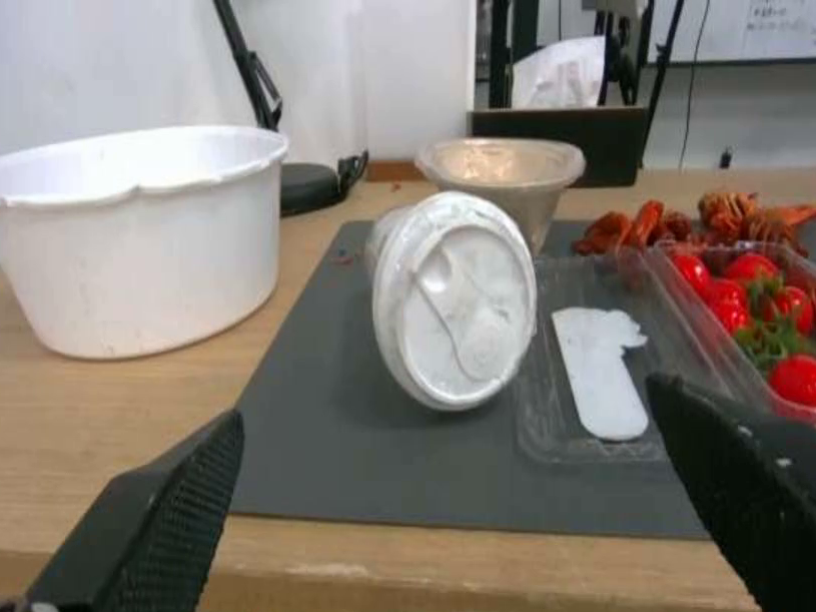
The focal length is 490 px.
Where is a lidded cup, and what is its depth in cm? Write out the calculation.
Pixel: (451, 300)
Endpoints: (371, 310), (536, 292)
Span in the image = sqrt((536 - 371)^2 + (310 - 292)^2) = 166 px
True span ≈ 8.5 cm
Distance from the camera = focal length * true span / span in the image = 490 * 8.5 / 166 = 25.1 cm
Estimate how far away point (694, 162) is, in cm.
258.3
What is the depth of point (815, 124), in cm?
247.3
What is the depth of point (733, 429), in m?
0.088
